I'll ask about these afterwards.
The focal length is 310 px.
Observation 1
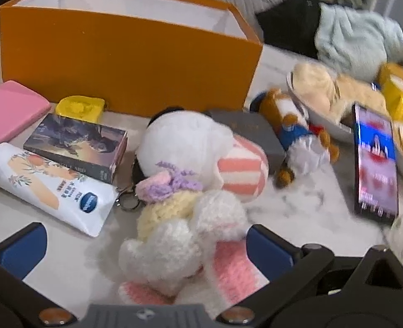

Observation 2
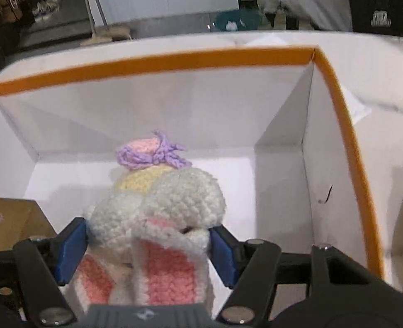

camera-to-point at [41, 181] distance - 30 centimetres.
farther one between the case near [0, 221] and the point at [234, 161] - The point at [234, 161].
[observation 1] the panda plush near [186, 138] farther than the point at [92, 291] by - 5 centimetres.
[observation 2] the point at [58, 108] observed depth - 26 centimetres.
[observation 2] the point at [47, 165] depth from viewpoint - 31 centimetres.
